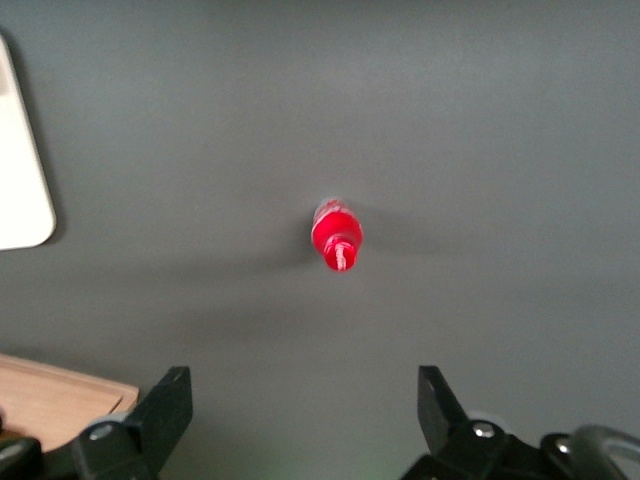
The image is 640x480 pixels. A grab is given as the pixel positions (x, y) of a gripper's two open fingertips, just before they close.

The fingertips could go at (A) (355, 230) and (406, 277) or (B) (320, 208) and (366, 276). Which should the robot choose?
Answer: B

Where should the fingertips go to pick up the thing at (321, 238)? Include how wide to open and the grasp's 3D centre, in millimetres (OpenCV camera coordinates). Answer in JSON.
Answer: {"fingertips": [[310, 230], [368, 260]], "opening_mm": 58, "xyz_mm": [13, 5, 340]}

